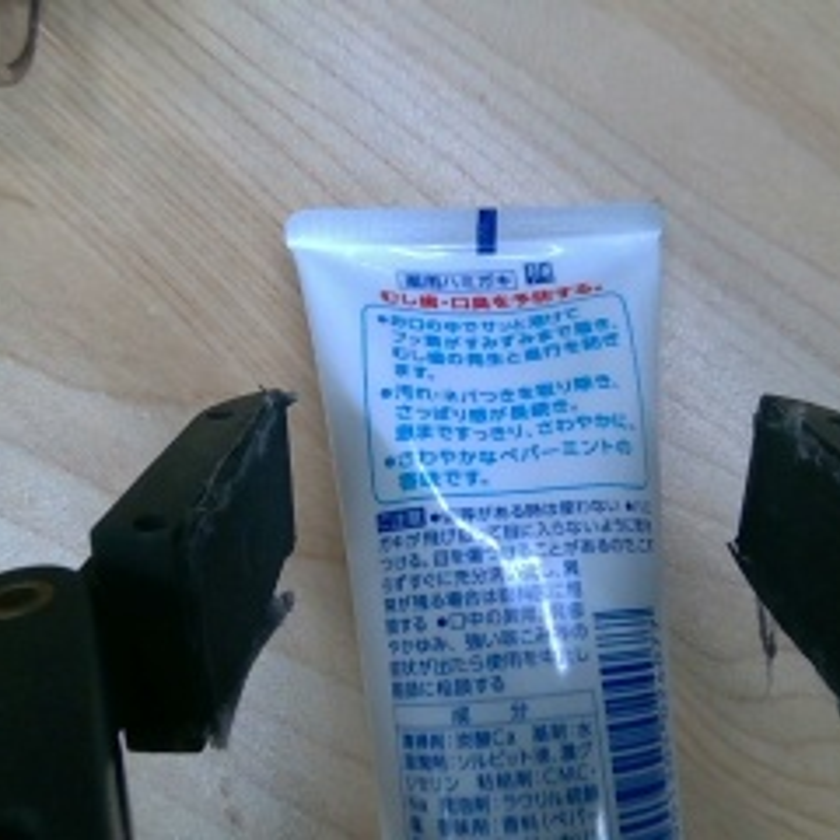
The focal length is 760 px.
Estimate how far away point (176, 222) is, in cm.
13.2
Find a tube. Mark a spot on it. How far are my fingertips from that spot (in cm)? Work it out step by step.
Where the fingertips would meet: at (517, 464), depth ≈ 11.2 cm
Tube: at (488, 351), depth ≈ 11.4 cm
Ahead = object depth − fingertip depth = 11.4 − 11.2 = 0.2 cm
Right of the fingertips ≈ -0.4 cm
Down from the fingertips ≈ -1.7 cm
Straight-line distance = √(ahead² + right² + down²) = √(0.2² + (-0.4)² + (-1.7)²) = 1.8 cm
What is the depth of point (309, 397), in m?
0.130
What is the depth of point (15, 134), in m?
0.131
